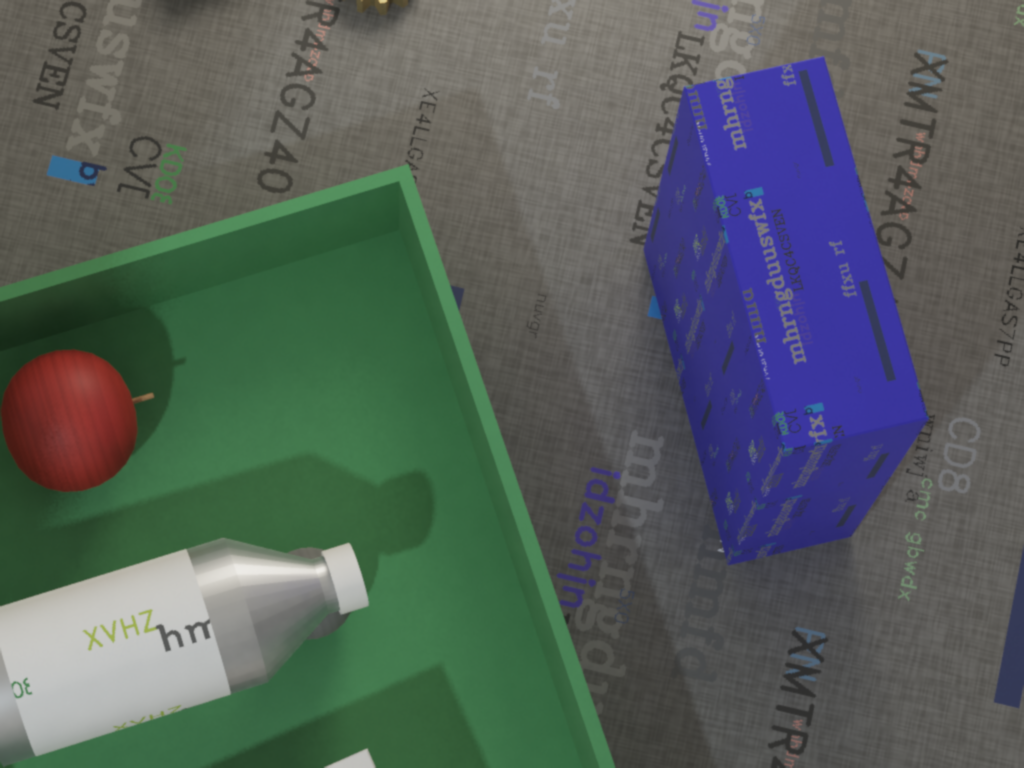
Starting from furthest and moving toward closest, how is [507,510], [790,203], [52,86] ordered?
[52,86] → [507,510] → [790,203]

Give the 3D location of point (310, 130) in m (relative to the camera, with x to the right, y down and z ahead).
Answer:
(-0.100, -0.126, 1.481)

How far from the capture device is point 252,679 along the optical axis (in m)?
1.332

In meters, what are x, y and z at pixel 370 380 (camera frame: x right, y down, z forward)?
(-0.069, -0.002, 1.444)

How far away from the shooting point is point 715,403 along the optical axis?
4.456ft

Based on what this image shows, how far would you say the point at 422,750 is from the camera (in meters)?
1.397

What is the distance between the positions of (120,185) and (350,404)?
0.160m

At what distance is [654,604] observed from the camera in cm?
142.2

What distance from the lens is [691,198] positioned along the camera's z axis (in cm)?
130.0

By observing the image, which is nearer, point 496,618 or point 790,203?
point 790,203

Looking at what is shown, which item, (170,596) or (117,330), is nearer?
(170,596)

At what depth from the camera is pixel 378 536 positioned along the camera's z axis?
4.670ft

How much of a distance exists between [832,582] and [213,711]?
0.301m

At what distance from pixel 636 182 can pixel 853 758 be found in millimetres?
303

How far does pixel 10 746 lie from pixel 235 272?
26.7 centimetres

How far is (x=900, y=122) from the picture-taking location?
1.493 m

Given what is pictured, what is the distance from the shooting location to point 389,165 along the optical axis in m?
1.477
